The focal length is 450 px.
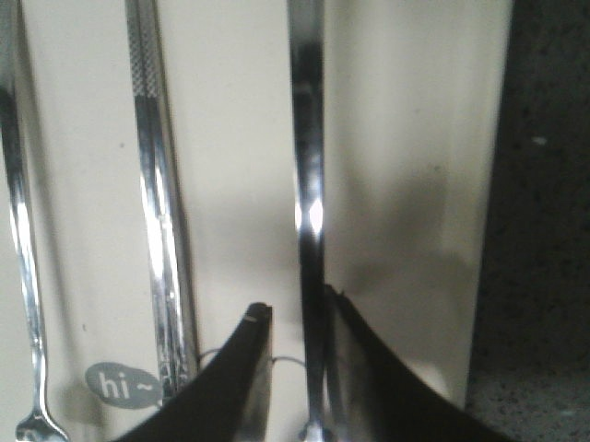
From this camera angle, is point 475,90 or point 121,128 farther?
point 121,128

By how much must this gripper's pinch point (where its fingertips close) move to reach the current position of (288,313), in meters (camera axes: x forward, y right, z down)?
(0.025, -0.004, 0.000)

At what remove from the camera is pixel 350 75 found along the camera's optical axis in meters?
0.121

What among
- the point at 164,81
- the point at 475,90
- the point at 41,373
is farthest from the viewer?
the point at 41,373

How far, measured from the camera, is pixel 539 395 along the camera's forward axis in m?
0.128

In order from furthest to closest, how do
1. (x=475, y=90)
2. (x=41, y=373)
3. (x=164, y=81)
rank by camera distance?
(x=41, y=373)
(x=164, y=81)
(x=475, y=90)

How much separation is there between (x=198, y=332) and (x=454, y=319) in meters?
0.081

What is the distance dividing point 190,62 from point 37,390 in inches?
5.02

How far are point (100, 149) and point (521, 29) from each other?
0.124 m

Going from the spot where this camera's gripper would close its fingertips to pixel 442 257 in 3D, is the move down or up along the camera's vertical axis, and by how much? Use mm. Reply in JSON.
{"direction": "up", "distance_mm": 19}

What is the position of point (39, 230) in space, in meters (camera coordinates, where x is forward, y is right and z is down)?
(0.159, -0.088, 0.007)

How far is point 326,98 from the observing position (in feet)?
0.407

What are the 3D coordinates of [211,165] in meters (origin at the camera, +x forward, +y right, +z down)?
(0.137, -0.024, -0.014)

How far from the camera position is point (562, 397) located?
127 millimetres

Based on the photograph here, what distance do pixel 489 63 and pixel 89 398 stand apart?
0.172 meters

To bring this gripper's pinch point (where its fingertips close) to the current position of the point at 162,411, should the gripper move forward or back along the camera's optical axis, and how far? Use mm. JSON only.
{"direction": "back", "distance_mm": 47}

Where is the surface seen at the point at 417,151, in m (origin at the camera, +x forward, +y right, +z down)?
(0.121, 0.033, -0.016)

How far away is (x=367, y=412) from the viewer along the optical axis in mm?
75

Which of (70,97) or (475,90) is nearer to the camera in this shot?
(475,90)

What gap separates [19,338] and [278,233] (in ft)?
0.368

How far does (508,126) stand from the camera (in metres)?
0.115

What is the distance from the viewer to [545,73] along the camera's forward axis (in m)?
0.111

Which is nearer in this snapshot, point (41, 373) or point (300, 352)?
point (300, 352)

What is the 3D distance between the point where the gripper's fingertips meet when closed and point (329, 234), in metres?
0.030

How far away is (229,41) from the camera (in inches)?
5.03

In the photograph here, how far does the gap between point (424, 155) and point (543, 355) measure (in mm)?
64

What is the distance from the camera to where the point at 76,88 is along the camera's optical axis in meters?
0.143
